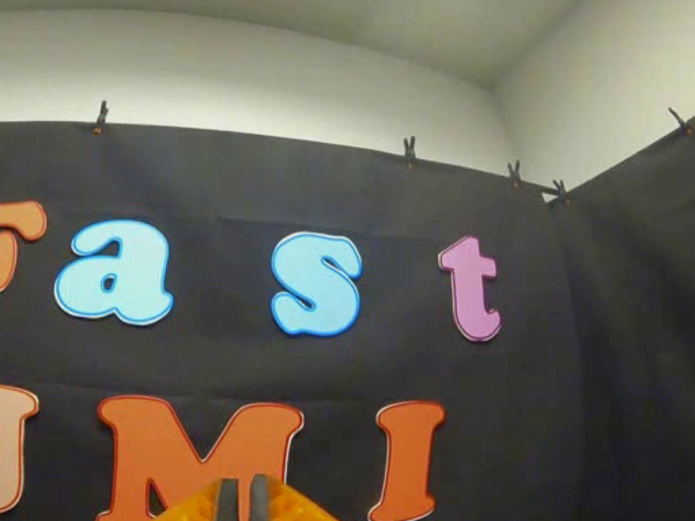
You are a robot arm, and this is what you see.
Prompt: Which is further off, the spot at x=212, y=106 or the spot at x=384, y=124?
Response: The spot at x=384, y=124

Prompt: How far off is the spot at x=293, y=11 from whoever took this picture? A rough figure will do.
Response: ~2.0 m

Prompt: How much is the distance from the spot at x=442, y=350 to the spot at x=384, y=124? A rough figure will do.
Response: ~1.5 m

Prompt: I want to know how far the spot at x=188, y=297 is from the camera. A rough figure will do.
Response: ~0.7 m

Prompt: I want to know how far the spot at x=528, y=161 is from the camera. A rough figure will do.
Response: ~2.2 m

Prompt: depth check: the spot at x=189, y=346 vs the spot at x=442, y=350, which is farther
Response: The spot at x=442, y=350

